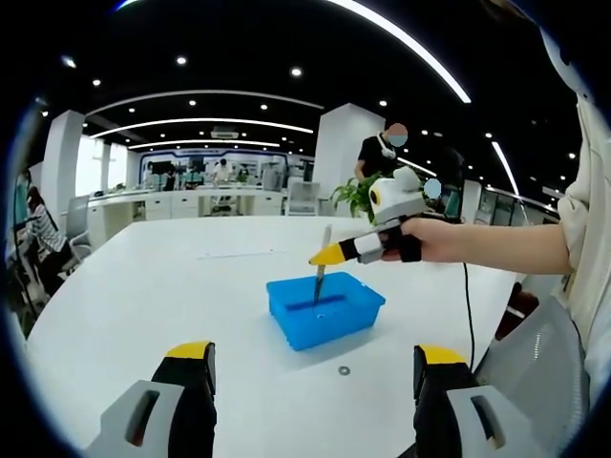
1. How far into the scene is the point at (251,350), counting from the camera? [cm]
Somewhere near 24.1 cm.
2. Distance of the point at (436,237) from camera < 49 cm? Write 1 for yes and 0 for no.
1
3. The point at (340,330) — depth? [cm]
Somewhere near 28.1 cm.
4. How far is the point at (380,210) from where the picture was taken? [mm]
Approximately 287 mm.
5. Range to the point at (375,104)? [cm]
I'd say 271.5 cm.
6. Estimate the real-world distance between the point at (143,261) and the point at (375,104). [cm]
Roughly 374.1 cm.
